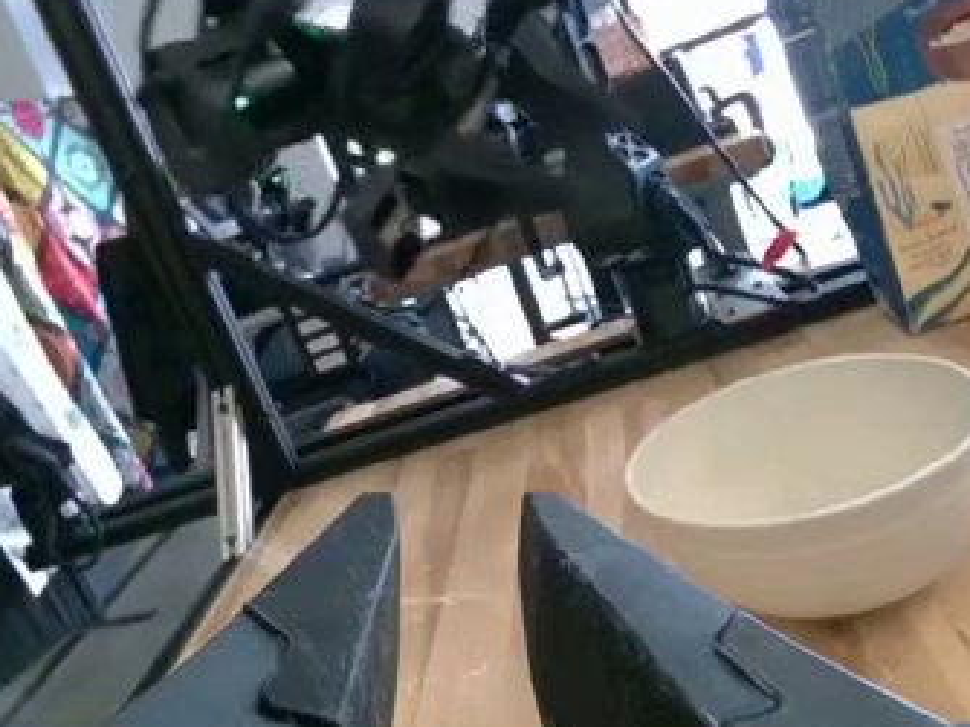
> What distance along the pointing axis separates the jaws from the bowl at (809, 485)? Give it in cm. Tell me briefly.
31.2 centimetres forward.
> In this wrist-cam shot, is the bowl at (809, 485) on the left or the right side of the fingers? Answer in a sentence.
It's right for the bowl at (809, 485).
